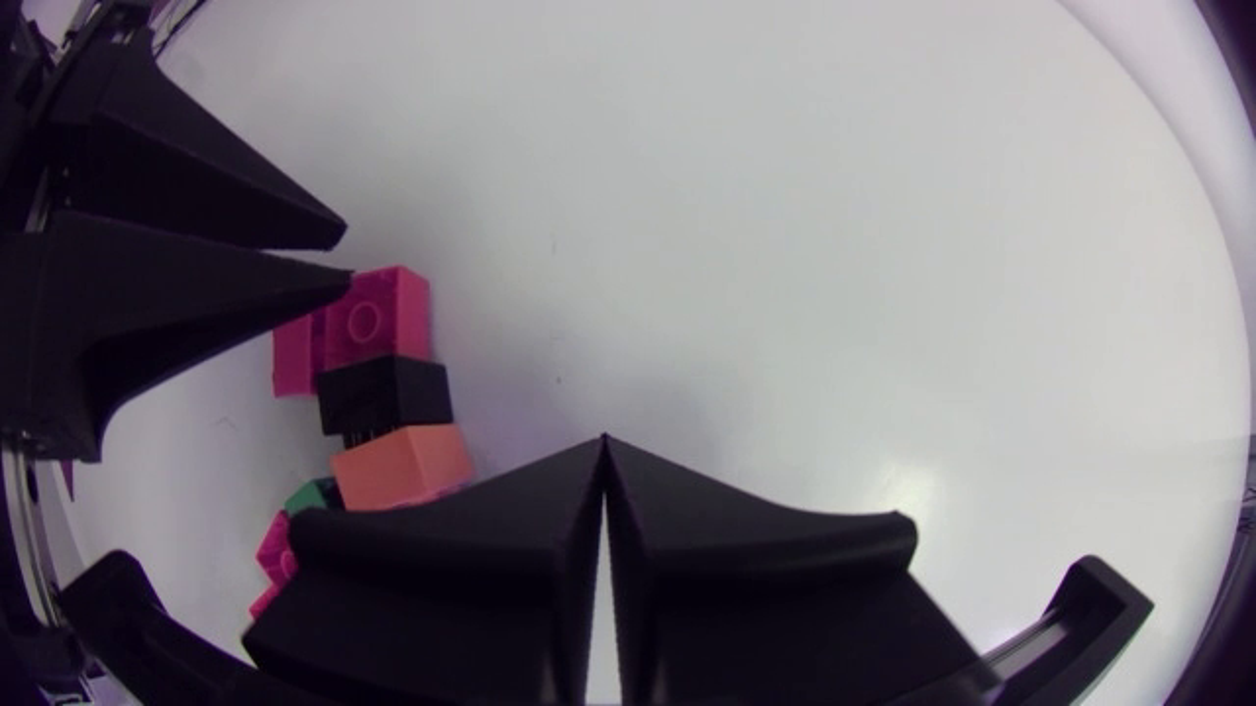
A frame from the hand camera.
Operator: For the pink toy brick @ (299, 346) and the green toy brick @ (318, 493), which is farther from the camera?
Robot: the green toy brick
